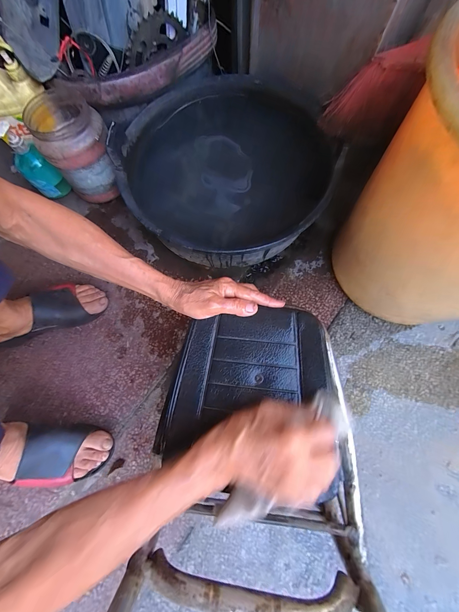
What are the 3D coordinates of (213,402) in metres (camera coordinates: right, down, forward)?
(-0.022, 0.124, 0.317)

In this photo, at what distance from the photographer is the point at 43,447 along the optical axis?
37.8cm

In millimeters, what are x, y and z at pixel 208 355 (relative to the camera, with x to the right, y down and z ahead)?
(-29, 66, 328)

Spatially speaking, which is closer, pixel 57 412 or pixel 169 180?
pixel 57 412

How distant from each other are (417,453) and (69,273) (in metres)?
0.771

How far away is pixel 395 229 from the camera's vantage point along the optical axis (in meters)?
0.319

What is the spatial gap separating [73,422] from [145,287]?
1.069 ft

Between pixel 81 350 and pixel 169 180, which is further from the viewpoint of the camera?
pixel 169 180

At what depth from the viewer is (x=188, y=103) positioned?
20.65 inches

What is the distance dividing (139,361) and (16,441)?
0.206m

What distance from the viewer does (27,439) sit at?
0.371 metres

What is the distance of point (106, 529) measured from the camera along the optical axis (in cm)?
21.5

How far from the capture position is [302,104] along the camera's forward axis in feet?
1.666

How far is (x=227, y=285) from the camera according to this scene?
0.328 metres

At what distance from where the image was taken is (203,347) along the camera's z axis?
33.0cm

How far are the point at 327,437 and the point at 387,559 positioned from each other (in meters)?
0.343

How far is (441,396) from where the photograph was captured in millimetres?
466

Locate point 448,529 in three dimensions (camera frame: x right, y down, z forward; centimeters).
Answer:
(35.1, 36.0, 41.8)

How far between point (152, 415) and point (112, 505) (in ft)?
0.800

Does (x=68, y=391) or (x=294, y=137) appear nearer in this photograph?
(x=68, y=391)

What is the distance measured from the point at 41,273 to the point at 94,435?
0.377 metres
